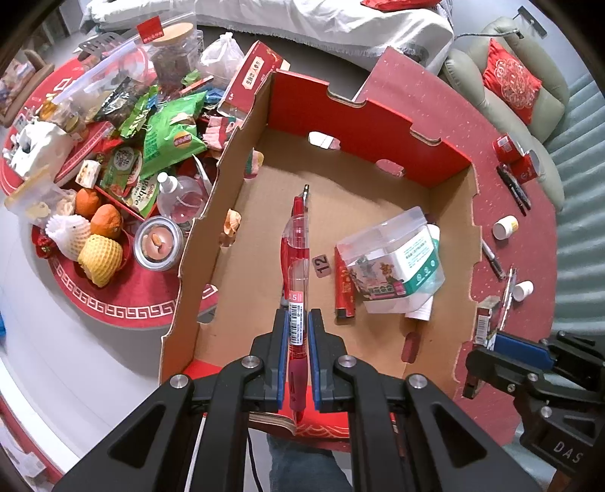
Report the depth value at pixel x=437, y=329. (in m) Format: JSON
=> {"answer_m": 0.21}
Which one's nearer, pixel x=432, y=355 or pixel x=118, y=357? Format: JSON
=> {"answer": "pixel x=432, y=355"}
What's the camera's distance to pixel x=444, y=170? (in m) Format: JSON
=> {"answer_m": 0.23}
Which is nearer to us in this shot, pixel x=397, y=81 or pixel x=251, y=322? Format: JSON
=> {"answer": "pixel x=251, y=322"}
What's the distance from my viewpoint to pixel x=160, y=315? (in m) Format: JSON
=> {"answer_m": 0.38}
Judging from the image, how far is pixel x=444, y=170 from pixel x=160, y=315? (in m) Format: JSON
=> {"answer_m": 0.51}
